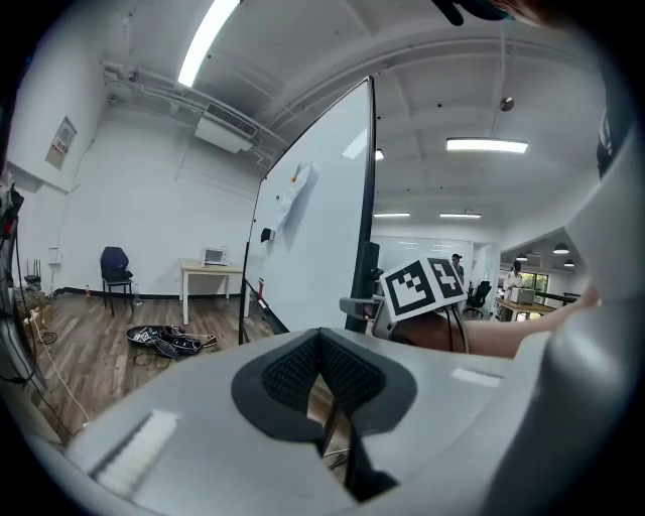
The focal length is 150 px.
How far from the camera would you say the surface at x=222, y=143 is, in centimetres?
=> 202.9
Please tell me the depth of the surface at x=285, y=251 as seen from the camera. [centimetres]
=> 58.9
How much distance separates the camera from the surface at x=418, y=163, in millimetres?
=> 2930
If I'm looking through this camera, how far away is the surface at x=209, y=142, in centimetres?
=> 206.3
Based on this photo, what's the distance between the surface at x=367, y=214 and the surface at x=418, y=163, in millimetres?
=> 4076
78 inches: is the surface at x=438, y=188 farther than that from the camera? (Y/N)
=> Y.
